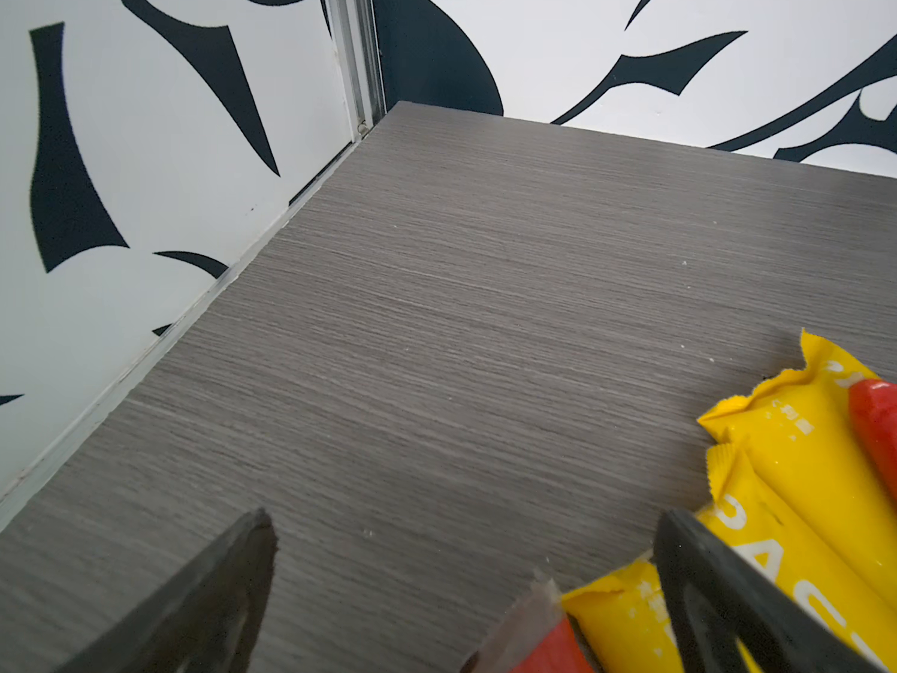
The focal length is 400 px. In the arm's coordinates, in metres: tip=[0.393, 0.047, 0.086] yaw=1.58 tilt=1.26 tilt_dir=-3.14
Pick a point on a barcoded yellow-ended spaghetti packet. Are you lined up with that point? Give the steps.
Barcoded yellow-ended spaghetti packet: pixel (616, 607)
Where the gripper would land if it went straight down: (456, 610)
Offset right in the picture ≈ 0.053 m
Offset up in the picture ≈ -0.003 m
Picture right, in the arm's axes = (cos(yaw), sin(yaw)) = (cos(1.58), sin(1.58)) = (-0.009, 1.000)
Picture up, in the arm's axes = (-sin(yaw), cos(yaw)) = (-1.000, -0.009)
Move = offset right × picture right + offset up × picture up = 0.053 × (-0.009, 1.000) + (-0.003) × (-1.000, -0.009) = (0.003, 0.053) m
New position = tip + move = (0.393, 0.047) + (0.003, 0.053) = (0.396, 0.100) m
Distance to move = √(0.003² + 0.053²) = 0.053 m
Lined up (within 0.02 m)? 0.053 ≥ 0.02, so no
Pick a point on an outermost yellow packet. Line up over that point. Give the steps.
Outermost yellow packet: pixel (788, 425)
Where the gripper would land if it went straight down: (456, 610)
Offset right in the picture ≈ 0.141 m
Offset up in the picture ≈ 0.055 m
Picture right, in the arm's axes = (cos(yaw), sin(yaw)) = (cos(1.58), sin(1.58)) = (-0.009, 1.000)
Picture up, in the arm's axes = (-sin(yaw), cos(yaw)) = (-1.000, -0.009)
Move = offset right × picture right + offset up × picture up = 0.141 × (-0.009, 1.000) + 0.055 × (-1.000, -0.009) = (-0.056, 0.141) m
New position = tip + move = (0.393, 0.047) + (-0.056, 0.141) = (0.337, 0.188) m
Distance to move = √((-0.056)² + 0.141²) = 0.152 m
Already lined up (within 0.02 m)? 0.152 ≥ 0.02, so no
